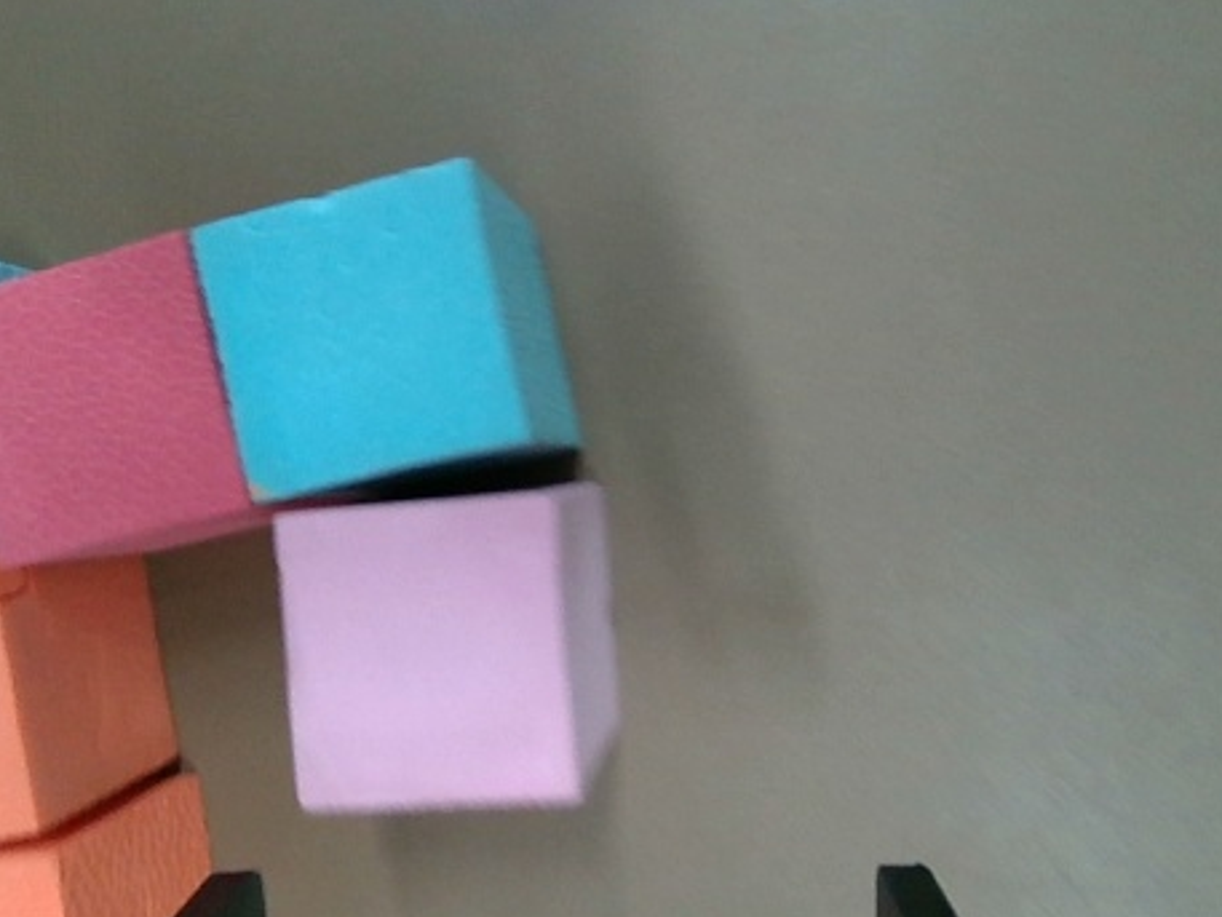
the pink block at pixel x=450, y=621 span across:
7.4 centimeters
